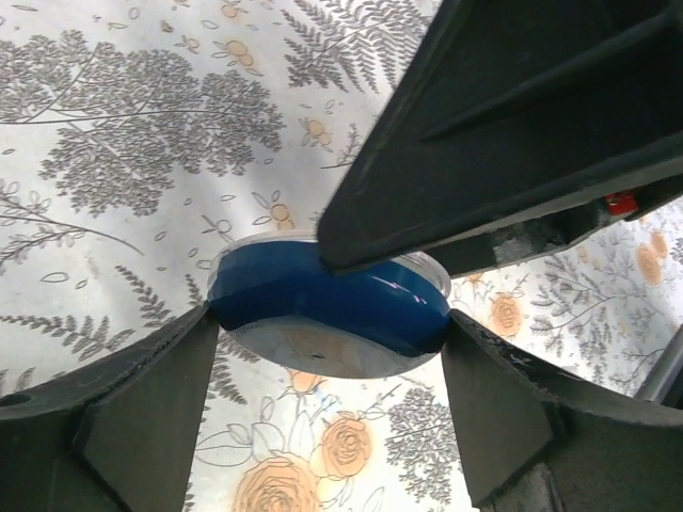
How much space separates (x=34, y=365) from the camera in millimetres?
160

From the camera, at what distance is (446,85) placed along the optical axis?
0.333ft

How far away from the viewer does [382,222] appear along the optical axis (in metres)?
0.101

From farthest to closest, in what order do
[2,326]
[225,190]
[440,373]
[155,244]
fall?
[440,373]
[225,190]
[155,244]
[2,326]

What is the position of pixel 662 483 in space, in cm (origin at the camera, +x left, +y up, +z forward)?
(-3.7, -2.6, 5.3)

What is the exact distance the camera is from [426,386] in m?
0.251

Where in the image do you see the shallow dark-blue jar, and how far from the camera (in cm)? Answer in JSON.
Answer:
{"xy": [328, 305], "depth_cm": 11.1}

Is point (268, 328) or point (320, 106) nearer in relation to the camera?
point (268, 328)

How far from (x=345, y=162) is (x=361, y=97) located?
52 millimetres

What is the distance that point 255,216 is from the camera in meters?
0.226

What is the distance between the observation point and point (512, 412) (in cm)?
8.9

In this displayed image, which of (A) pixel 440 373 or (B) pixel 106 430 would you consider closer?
(B) pixel 106 430

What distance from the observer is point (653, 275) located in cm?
43.0

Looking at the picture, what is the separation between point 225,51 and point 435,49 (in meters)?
0.178

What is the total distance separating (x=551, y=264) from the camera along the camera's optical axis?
348mm

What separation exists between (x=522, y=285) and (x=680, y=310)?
0.232m

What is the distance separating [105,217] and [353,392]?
5.47 inches

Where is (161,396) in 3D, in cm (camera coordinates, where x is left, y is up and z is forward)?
(4.0, -3.1, 10.0)
